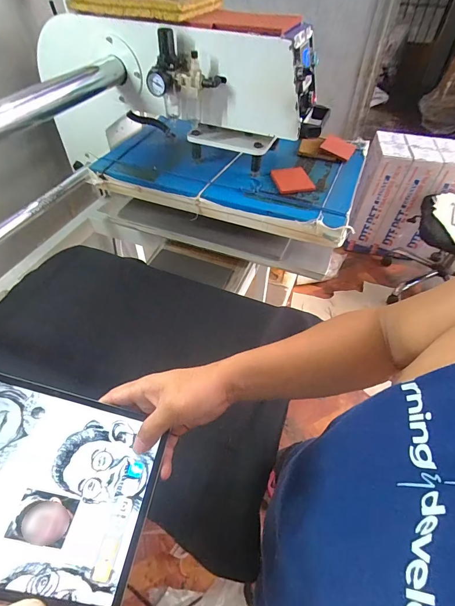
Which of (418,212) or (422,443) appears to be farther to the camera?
(418,212)

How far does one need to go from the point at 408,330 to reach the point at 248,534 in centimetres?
34.3

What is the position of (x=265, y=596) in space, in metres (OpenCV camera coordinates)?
(0.050, 0.386, 0.418)

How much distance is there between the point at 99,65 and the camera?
718 millimetres

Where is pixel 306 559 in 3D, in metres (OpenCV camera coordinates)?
(0.078, 0.253, 0.314)

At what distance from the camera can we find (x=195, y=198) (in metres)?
0.723

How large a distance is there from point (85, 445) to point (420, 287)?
2.029 m

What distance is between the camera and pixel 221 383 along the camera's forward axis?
331 millimetres

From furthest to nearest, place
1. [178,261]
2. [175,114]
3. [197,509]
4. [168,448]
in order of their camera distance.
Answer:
[178,261]
[175,114]
[197,509]
[168,448]

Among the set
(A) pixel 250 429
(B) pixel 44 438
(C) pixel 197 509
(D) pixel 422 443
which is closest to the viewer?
(D) pixel 422 443

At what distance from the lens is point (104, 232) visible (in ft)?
3.676

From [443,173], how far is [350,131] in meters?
0.547

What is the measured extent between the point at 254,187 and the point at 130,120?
0.442 metres

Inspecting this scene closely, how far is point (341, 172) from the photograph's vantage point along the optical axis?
2.677ft

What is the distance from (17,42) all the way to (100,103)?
28.5 centimetres

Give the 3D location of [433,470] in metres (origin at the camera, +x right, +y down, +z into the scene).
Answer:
(0.132, 0.107, 0.204)

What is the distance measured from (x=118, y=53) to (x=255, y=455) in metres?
0.836

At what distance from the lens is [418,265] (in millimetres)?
2134

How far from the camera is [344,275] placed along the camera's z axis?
209.5 cm

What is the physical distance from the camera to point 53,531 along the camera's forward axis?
10.87 inches

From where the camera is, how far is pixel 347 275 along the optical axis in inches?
83.25

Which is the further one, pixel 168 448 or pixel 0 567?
pixel 168 448

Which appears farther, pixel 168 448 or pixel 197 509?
pixel 197 509
